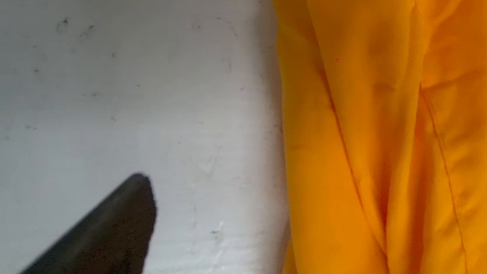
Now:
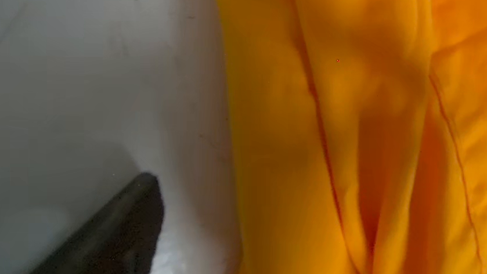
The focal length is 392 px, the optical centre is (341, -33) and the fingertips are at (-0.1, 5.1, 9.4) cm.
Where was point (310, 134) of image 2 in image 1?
[333, 136]
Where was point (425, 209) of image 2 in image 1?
[420, 203]
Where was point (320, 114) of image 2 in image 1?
[339, 122]
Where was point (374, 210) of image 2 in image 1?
[383, 198]
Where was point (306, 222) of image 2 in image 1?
[327, 194]
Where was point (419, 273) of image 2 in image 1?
[418, 252]
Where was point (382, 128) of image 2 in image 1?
[384, 137]
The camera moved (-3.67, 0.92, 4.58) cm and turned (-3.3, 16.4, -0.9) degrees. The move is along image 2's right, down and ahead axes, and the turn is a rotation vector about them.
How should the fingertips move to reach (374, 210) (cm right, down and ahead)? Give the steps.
In image 1: (383, 198)
Lens distortion: small
With the camera's turn undone = (383, 198) rotated by (3.3, -16.4, 0.9) degrees = (267, 171)
Parallax in x = 267 - 374 = -107 px
Pixels from centre = 267 - 341 = -74 px
Depth = (focal length · move right - pixels from centre · move ahead) / parallax = (392 · (-3.67) - (-74) · 4.58) / (-107) = (-1438.64 - (-338.92)) / (-107) = -1099.72 / (-107) = 10.3 cm
Right of the camera ≈ 0.8 cm
Down from the camera ≈ 6.0 cm
Offset = (right, down, depth) - fingertips = (0.8, 6.0, 10.3) - (-0.1, 5.1, 9.4) = (0.9, 0.9, 0.9) cm
Would the fingertips close on that exact spot? maybe
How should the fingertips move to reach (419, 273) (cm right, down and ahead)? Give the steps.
In image 1: (418, 252)
Lens distortion: small
With the camera's turn undone = (418, 252) rotated by (3.3, -16.4, 0.9) degrees = (300, 216)
Parallax in x = 300 - 419 = -119 px
Pixels from centre = 300 - 341 = -41 px
Depth = (focal length · move right - pixels from centre · move ahead) / parallax = (392 · (-3.67) - (-41) · 4.58) / (-119) = (-1438.64 - (-187.78)) / (-119) = -1250.86 / (-119) = 10.5 cm
Right of the camera ≈ 2.1 cm
Down from the camera ≈ 7.7 cm
Offset = (right, down, depth) - fingertips = (2.1, 7.7, 10.5) - (-0.1, 5.1, 9.4) = (2.2, 2.6, 1.1) cm
Would the fingertips close on that exact spot? no
